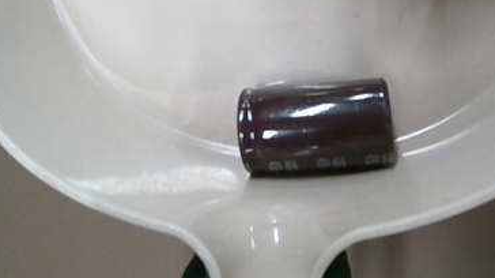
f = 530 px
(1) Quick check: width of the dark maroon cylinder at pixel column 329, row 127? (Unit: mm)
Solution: I'd put it at 30 mm.
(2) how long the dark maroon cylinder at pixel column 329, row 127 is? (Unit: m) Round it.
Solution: It measures roughly 0.05 m.
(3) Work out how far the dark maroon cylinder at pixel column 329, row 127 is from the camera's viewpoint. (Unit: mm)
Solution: Close to 180 mm.
